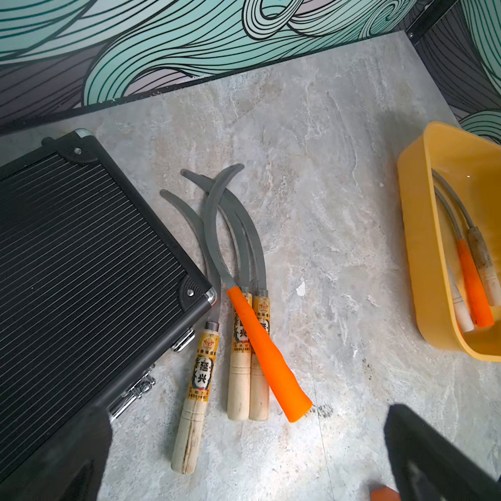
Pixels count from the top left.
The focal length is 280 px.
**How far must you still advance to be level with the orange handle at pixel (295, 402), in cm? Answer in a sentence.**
To be level with the orange handle at pixel (295, 402), the gripper must still advance 13.4cm.

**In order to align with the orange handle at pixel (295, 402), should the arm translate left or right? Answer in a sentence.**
With the gripper as reference, the orange handle at pixel (295, 402) sits to the right.

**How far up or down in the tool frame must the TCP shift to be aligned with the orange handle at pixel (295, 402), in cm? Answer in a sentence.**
The TCP, moving up or down in the gripper's frame to center on the orange handle at pixel (295, 402), needs to go 17.1cm down.

